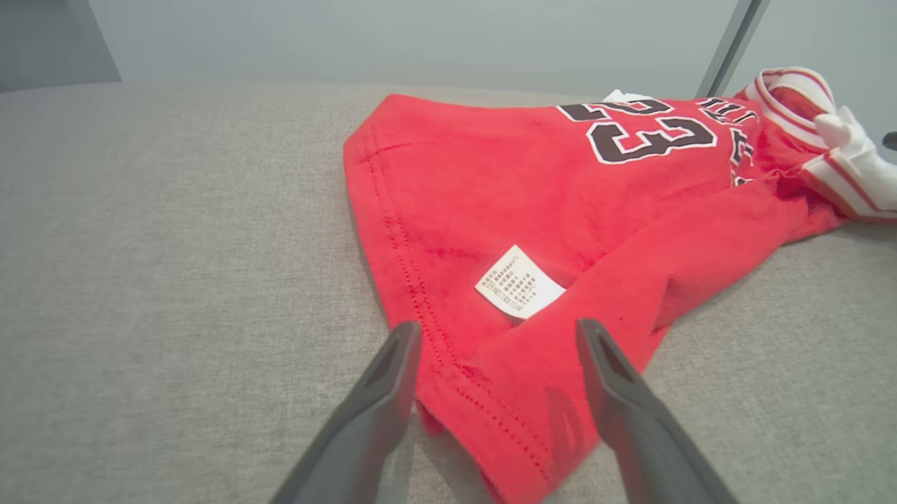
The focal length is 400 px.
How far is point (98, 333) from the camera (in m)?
0.134
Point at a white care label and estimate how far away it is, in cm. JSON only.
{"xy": [518, 281], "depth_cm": 16.5}
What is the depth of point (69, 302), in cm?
14.0
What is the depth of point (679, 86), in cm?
73.9
